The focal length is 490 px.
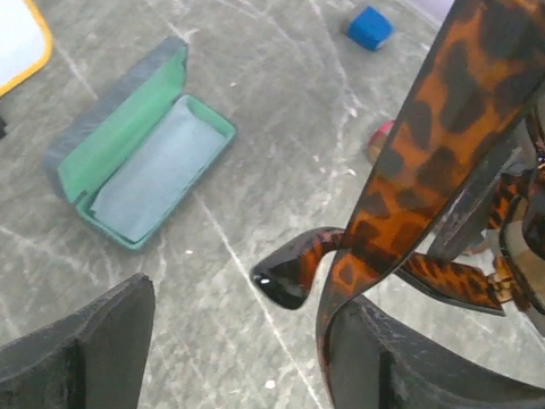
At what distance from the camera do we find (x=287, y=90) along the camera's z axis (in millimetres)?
533

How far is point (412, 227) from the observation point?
107mm

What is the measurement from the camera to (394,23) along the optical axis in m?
0.62

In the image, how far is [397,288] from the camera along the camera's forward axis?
1.525ft

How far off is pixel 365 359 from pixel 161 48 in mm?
374

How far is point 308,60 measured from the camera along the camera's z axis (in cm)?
55.8

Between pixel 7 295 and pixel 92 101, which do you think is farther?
pixel 92 101

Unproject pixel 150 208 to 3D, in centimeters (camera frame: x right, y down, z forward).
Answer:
(-10.7, 0.4, 42.6)

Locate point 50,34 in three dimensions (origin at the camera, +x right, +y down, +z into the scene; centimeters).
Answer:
(-22.2, -16.9, 48.8)

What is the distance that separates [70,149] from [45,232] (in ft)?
0.30

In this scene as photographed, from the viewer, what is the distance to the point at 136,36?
51.3 centimetres

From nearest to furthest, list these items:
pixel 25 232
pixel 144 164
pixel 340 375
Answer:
pixel 340 375 < pixel 25 232 < pixel 144 164

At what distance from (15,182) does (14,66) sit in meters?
0.10

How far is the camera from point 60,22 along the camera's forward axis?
49.7cm

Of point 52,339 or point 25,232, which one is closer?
point 52,339

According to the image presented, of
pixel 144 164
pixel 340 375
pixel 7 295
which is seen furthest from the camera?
pixel 144 164

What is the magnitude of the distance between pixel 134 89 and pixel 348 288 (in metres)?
0.31

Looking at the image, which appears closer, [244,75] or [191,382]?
[191,382]

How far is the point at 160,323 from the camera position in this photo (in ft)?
1.30

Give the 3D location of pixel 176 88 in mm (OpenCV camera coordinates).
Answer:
(-91, -110, 467)

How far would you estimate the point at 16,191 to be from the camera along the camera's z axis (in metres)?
0.41

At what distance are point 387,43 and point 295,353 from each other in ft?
1.28

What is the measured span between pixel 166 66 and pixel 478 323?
1.219ft
